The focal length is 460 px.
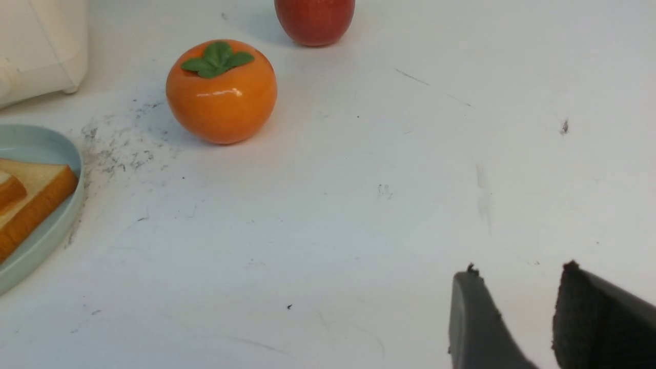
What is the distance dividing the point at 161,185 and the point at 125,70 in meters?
0.20

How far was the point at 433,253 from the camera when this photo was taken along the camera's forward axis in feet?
0.90

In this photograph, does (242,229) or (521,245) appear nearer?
(521,245)

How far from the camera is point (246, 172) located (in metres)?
0.34

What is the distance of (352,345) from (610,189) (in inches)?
7.87

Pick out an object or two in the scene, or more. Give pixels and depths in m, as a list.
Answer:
- plate (61, 220): 0.307 m

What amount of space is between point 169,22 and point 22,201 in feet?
1.06

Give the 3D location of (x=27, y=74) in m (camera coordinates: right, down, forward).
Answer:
(-0.259, -0.100, 0.389)

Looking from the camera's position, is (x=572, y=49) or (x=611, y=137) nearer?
(x=611, y=137)

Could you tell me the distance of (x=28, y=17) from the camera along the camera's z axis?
0.36 metres

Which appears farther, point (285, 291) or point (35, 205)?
point (35, 205)

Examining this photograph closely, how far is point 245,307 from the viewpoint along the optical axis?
25.7cm

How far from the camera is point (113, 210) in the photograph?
1.056 feet

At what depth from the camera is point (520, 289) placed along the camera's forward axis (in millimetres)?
254

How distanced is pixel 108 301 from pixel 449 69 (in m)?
0.33

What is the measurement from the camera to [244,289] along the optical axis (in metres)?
0.27

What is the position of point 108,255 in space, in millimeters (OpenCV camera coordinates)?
(-143, 39, 292)

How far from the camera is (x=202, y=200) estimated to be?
0.32 meters
